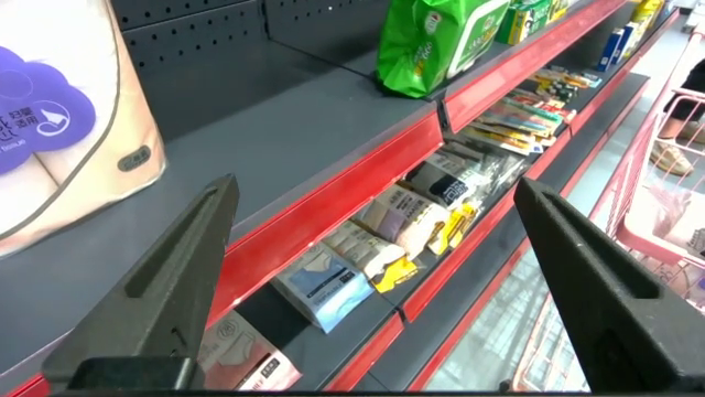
The similar roll pack @ <55, 121> lies at roughly 23 cm from the camera.
From the viewpoint of this photo, the spot at <551, 315> is 120 cm away.
Of the red-edged shelf @ <329, 189> and the spot at <320, 55>, the camera is farther from the spot at <320, 55>.
The spot at <362, 270> lies at roughly 70 cm from the camera.
The spot at <242, 154> lies at roughly 33 cm from the camera.
distance from the similar roll pack @ <55, 121> to the spot at <242, 154> is roughly 13 cm
